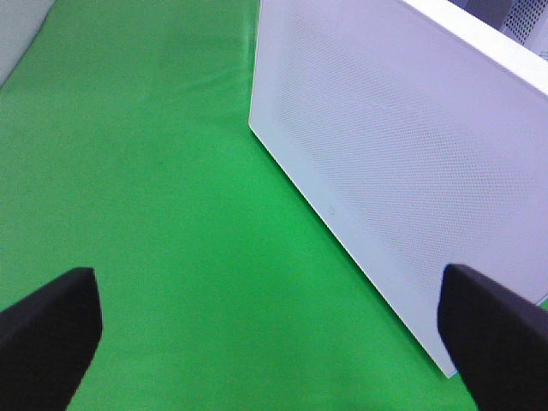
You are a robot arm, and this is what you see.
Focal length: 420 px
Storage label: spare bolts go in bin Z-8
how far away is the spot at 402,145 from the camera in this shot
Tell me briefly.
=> 334 mm.
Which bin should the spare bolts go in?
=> Bin Z-8
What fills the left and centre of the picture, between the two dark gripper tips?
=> A plain green surface
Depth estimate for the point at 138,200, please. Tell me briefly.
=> Approximately 483 mm.
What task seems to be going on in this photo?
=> A gripper seems to be moving near a pale, box-like object, but the exact task isn't clear.
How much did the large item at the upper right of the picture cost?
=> The photo doesn't show its price, so I can't tell.
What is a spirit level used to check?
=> It is used to check whether a surface is perfectly horizontal or vertical.
